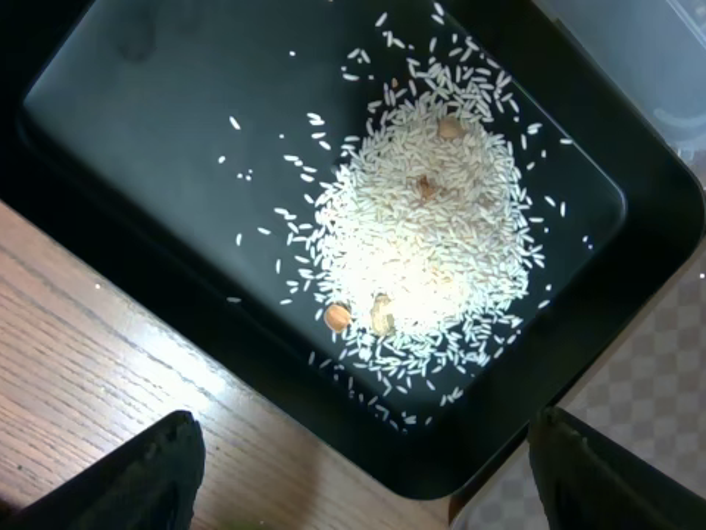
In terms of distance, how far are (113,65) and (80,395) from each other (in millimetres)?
161

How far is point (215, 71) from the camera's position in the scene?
212 mm

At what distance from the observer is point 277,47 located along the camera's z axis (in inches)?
8.31

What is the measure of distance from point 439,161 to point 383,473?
0.15 meters

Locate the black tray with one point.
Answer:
[21,102]

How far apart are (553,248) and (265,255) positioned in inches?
5.57

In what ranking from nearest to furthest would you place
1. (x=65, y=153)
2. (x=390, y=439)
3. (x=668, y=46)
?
(x=668, y=46)
(x=65, y=153)
(x=390, y=439)

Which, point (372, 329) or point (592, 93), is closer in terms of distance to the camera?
point (592, 93)

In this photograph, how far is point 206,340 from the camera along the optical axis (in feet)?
0.67

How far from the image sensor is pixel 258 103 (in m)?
0.21

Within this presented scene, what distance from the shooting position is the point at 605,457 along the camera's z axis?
2.76 inches

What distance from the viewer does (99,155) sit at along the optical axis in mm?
218

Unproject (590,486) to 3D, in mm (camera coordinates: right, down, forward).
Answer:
(36, 34, 72)

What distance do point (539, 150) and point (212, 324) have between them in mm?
172

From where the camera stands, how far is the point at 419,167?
0.726ft

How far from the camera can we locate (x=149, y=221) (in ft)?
0.74

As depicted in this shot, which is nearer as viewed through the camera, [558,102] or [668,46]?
[668,46]

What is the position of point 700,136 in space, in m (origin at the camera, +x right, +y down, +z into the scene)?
(0.149, -0.055, 0.200)
